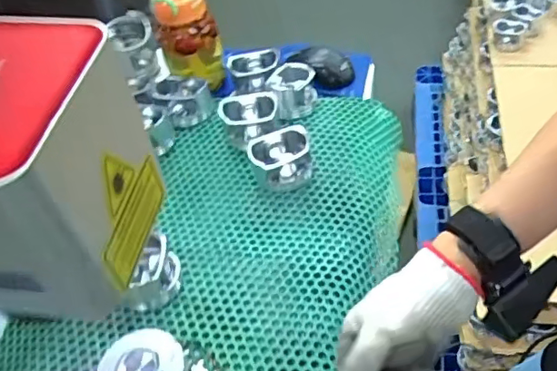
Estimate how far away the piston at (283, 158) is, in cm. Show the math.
Endpoints: (282, 127), (282, 192)
Physical size ≈ 8.2 cm
Size in the image = 192 - 127 = 65 px
Focal length ≈ 540 px
Depth = focal length × physical size / size in the image = 540 × 8.2 / 65 = 68.1 cm
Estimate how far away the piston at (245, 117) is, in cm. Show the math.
Endpoints: (224, 128), (278, 104)
Physical size ≈ 8.0 cm
Size in the image = √((278 - 224)² + (128 - 104)²) = 59 px
Depth = focal length × physical size / size in the image = 540 × 8.0 / 59 = 73.2 cm
